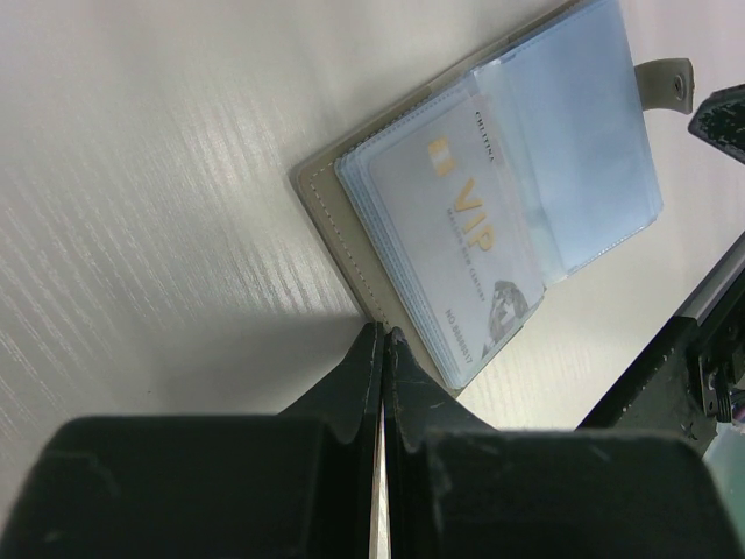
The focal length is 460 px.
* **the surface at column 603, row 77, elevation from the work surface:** 2.4 centimeters.
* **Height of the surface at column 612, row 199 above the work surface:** 2.3 centimeters.
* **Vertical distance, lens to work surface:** 12.2 centimeters.
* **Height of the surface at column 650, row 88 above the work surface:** 2.8 centimeters.
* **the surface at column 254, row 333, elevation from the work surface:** 0.0 centimeters.
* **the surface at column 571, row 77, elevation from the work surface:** 2.1 centimeters.
